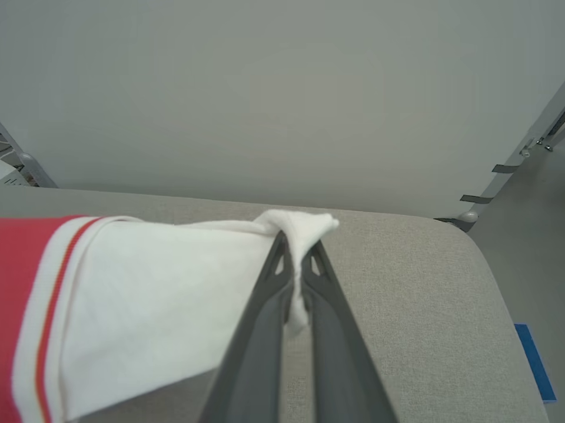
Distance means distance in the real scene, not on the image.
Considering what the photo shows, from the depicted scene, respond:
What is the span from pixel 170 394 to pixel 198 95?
464mm

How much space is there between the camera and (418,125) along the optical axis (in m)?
0.494

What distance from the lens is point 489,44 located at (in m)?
0.383

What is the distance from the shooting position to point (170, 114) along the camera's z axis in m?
0.569

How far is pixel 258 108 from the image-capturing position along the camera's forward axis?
0.524 meters

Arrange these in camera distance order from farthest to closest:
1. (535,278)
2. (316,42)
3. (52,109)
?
(535,278) > (52,109) > (316,42)

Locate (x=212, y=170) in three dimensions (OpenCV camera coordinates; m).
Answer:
(-0.160, -0.094, 0.666)

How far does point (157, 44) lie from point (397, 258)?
50.8cm

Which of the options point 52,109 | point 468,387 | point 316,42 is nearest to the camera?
point 468,387

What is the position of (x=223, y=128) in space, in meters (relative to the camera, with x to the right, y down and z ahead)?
(-0.116, -0.164, 0.572)

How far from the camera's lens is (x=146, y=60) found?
0.494 m

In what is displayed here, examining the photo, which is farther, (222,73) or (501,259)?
(501,259)

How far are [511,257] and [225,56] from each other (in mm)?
992

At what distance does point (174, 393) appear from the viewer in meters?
0.300

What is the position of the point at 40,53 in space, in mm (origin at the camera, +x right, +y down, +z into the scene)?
(-446, -292, 518)

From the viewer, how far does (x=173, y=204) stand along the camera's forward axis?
0.493 meters

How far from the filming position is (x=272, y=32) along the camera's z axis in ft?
1.387

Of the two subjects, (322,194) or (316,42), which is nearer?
(316,42)

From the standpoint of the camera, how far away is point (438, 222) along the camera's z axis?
0.477 meters

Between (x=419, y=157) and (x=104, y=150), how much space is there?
697 millimetres

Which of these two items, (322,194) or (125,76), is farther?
(322,194)

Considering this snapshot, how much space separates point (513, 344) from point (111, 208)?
0.604 metres

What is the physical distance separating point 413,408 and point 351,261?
182mm
